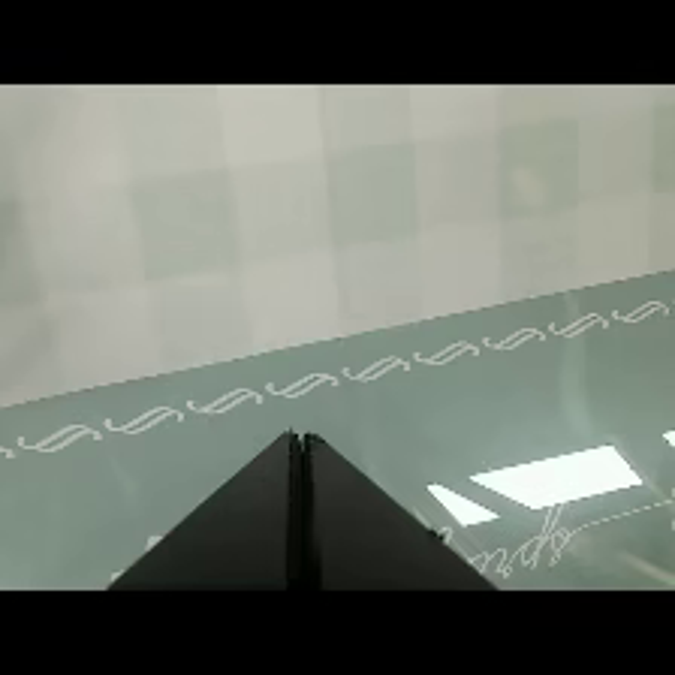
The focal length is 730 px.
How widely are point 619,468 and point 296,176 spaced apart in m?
0.23

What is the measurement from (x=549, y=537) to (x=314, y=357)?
0.17 meters

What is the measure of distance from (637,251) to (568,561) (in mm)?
168

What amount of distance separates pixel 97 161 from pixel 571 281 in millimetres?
217

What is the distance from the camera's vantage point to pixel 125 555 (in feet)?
1.05

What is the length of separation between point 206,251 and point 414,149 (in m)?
0.10

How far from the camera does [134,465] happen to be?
0.31m

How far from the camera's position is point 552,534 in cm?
38.1

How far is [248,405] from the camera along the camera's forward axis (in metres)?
0.32

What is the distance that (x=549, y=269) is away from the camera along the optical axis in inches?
13.22

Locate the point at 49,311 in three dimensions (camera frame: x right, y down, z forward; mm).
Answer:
(-103, -15, 281)

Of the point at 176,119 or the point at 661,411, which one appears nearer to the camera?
the point at 176,119

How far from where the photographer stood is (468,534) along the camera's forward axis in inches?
14.41

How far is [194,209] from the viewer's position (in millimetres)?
285

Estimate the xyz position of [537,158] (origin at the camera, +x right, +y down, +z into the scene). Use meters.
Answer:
(0.098, -0.084, 0.317)

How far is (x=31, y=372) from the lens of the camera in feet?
0.94

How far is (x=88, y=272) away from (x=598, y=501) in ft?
0.93

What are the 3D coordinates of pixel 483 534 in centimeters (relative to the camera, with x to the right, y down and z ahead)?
(8.6, 9.5, 36.9)

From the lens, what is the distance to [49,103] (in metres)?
0.26

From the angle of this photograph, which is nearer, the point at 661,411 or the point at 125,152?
the point at 125,152
